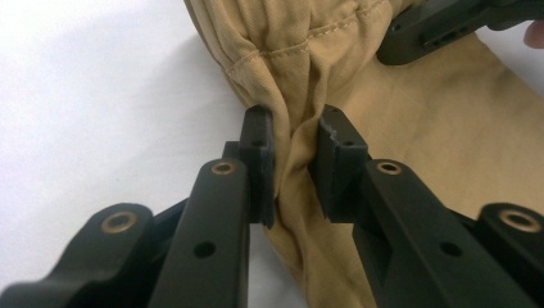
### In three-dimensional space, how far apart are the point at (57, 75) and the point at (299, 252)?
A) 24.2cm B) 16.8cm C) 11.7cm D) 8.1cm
C

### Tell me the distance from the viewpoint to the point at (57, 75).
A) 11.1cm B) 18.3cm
A

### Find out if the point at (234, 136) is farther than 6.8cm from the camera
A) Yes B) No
A

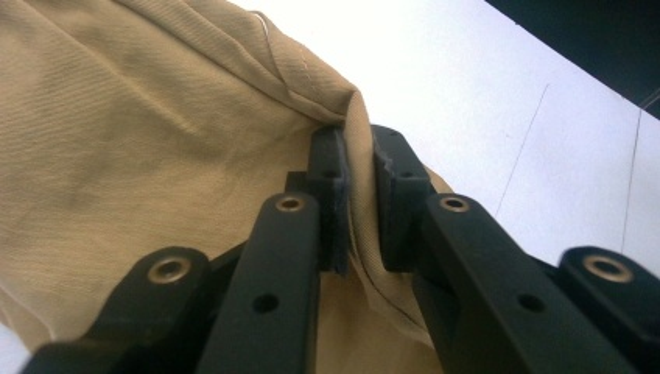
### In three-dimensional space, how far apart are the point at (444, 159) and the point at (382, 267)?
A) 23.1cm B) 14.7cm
B

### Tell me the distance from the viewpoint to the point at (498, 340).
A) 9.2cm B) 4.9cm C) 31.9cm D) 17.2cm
B

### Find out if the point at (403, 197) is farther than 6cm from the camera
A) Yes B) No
A

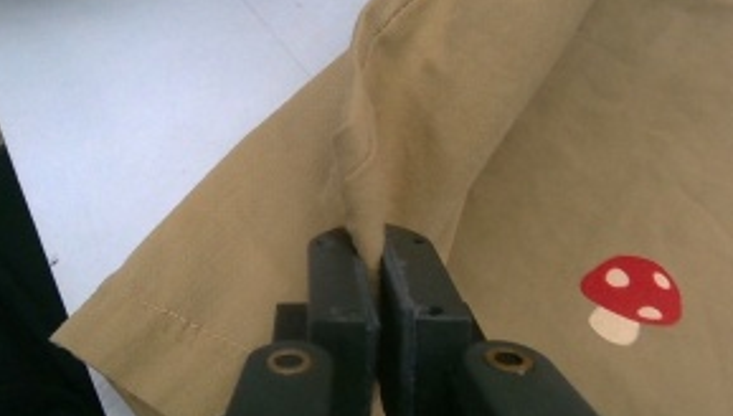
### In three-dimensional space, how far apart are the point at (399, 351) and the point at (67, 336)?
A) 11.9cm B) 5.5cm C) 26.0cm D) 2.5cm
A

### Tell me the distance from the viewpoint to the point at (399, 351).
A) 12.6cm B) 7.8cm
B

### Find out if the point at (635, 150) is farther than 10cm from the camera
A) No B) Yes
B

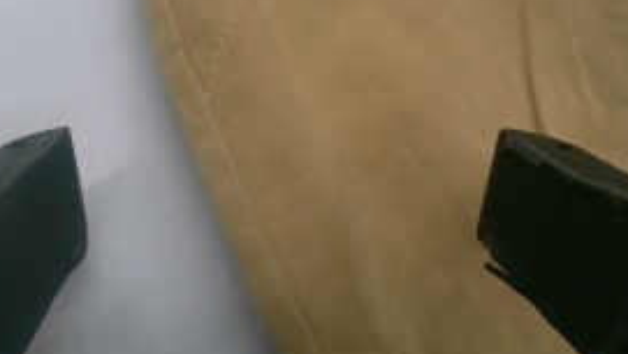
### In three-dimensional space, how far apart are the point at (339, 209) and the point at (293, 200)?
1.2cm.

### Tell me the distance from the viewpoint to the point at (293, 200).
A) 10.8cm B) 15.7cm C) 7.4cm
A

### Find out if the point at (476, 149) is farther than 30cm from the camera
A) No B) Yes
A

